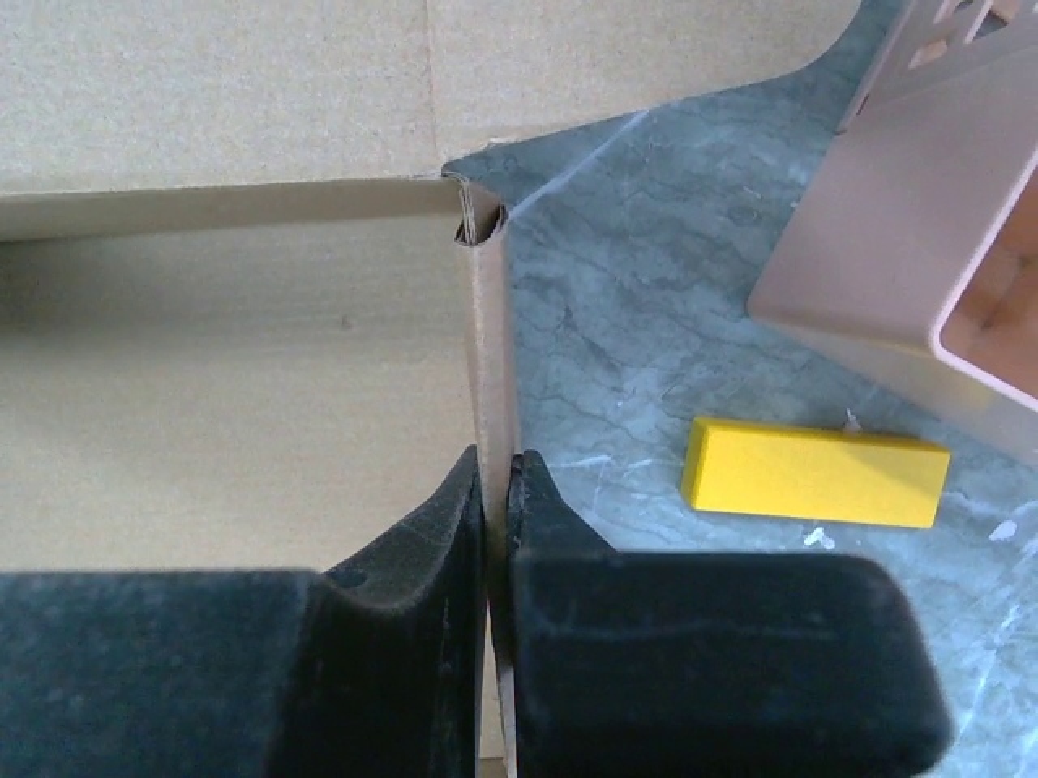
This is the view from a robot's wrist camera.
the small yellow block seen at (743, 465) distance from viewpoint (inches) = 8
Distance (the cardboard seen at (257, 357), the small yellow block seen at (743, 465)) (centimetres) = 15
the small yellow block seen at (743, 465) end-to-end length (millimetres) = 88
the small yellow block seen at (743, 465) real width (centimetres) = 3
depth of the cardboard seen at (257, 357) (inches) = 7
